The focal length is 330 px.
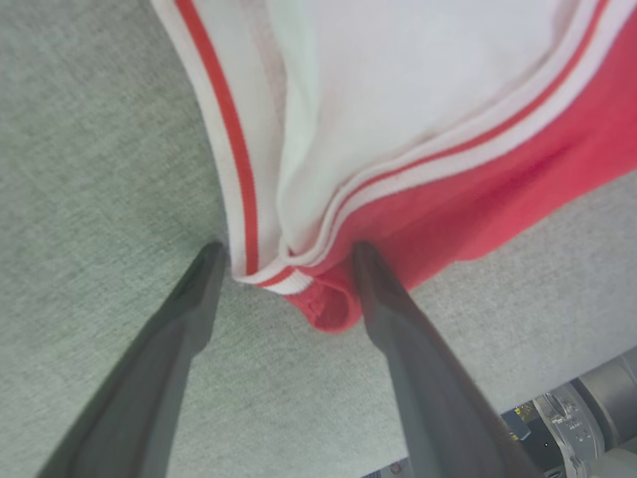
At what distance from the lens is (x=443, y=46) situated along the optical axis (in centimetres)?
7.3

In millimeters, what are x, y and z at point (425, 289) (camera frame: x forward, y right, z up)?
(115, 37, -17)

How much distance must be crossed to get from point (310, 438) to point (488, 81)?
0.498ft

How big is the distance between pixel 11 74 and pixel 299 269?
83 mm

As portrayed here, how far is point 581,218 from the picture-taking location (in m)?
0.109

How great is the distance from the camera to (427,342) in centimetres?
6.9

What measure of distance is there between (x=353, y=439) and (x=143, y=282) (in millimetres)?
121

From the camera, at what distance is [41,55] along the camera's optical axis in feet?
0.212

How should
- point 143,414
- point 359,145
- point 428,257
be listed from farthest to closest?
point 428,257 > point 359,145 > point 143,414

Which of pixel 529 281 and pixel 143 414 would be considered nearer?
pixel 143 414

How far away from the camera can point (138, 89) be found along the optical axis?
0.071 metres

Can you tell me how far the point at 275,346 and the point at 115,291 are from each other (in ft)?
0.178

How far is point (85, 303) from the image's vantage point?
94 mm

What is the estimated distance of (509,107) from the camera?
8.2 centimetres

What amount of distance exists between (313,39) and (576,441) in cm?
43.8

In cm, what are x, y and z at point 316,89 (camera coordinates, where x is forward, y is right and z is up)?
(7.3, 0.0, 3.4)

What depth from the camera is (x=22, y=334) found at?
0.096m

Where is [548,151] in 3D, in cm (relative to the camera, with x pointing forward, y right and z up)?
(9.1, 6.4, 2.4)

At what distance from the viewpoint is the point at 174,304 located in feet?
0.256

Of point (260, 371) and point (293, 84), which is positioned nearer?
point (293, 84)

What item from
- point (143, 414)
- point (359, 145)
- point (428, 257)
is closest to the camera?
point (143, 414)

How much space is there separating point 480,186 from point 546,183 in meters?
0.019

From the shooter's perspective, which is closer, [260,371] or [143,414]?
[143,414]
